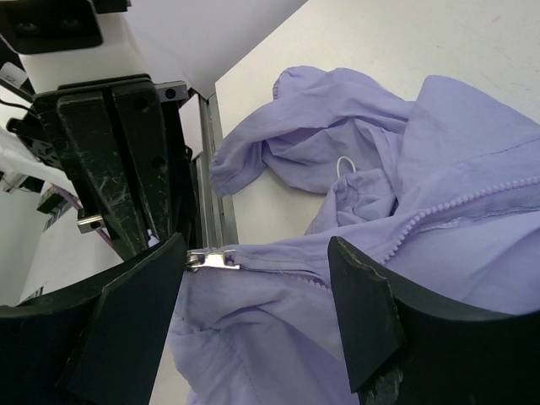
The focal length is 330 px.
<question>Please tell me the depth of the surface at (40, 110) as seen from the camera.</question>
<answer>around 16.7 cm</answer>
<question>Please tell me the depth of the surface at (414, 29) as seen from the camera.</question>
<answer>around 37.9 cm</answer>
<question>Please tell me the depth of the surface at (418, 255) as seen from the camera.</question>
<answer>around 17.6 cm</answer>
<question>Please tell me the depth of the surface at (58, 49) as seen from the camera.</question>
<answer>around 15.9 cm</answer>
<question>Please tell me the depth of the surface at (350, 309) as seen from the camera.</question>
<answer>around 11.7 cm</answer>
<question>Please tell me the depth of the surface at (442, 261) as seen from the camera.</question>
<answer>around 16.8 cm</answer>
